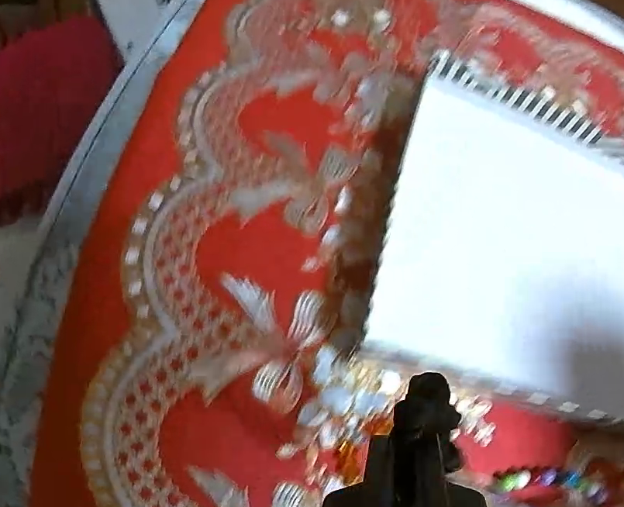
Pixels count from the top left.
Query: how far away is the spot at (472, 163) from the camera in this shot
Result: 0.324 m
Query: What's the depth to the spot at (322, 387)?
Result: 0.245 m
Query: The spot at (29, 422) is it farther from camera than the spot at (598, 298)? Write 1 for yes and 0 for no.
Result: 0
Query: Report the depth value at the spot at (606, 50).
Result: 0.456 m
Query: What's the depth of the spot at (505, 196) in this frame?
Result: 0.316 m
